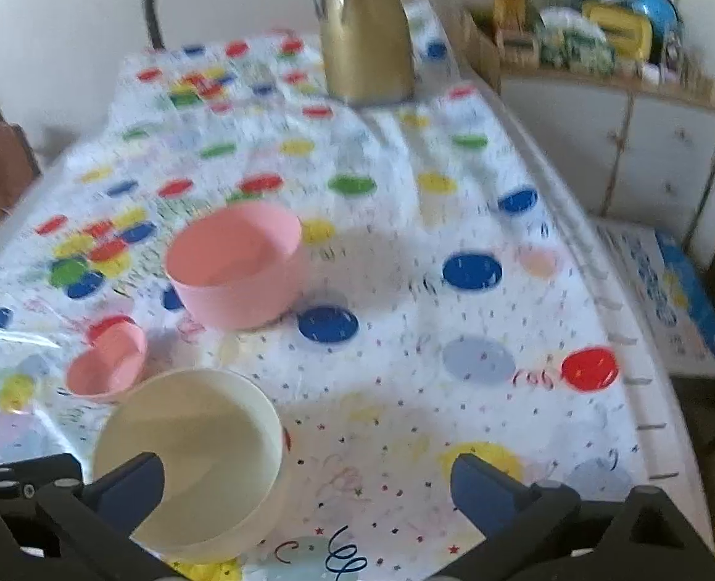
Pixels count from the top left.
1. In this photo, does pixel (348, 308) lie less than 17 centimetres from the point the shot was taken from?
No.
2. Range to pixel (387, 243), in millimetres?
418 millimetres.
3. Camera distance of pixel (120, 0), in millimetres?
856 millimetres.
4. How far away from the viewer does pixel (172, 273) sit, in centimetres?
33 centimetres.
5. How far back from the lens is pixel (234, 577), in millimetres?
214 millimetres.
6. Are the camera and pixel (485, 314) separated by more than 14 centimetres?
Yes.
